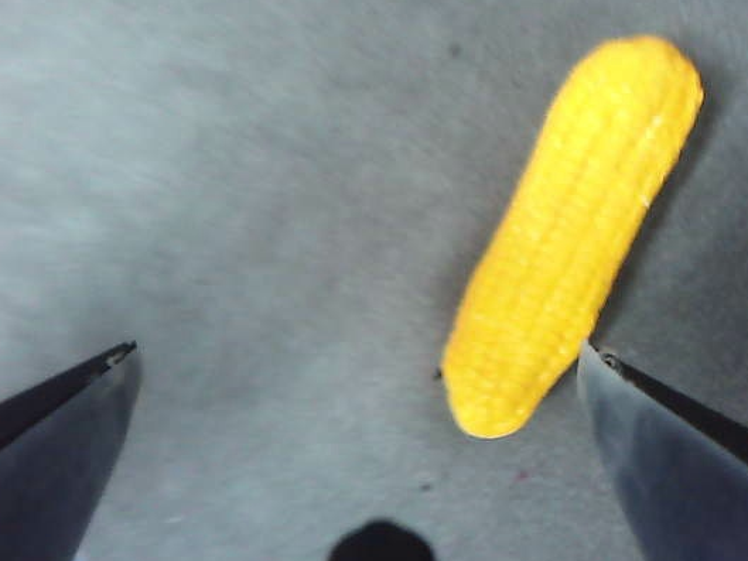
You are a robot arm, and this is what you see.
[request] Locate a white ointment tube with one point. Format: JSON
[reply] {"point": null}
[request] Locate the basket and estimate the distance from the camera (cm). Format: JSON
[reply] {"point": null, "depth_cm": null}
[request] Locate the corn and estimate the distance from the camera (cm). Format: JSON
[reply] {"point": [573, 233], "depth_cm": 18.6}
